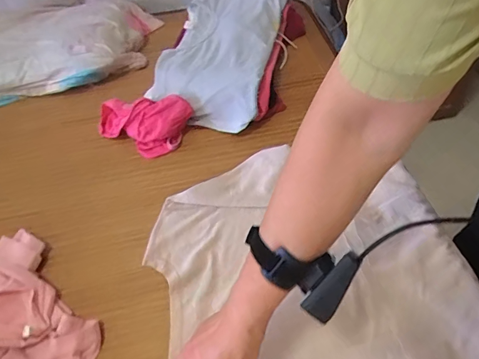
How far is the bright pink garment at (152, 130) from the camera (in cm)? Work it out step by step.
Opposite edges: (99, 125), (190, 118)
Real span ≈ 18.0 cm
Span in the image = √((190 − 99)² + (125 − 118)²) = 91 px
Focal length ≈ 390 px
Depth = focal length × real span ÷ span in the image = 390 × 18.0 ÷ 91 = 77.1 cm
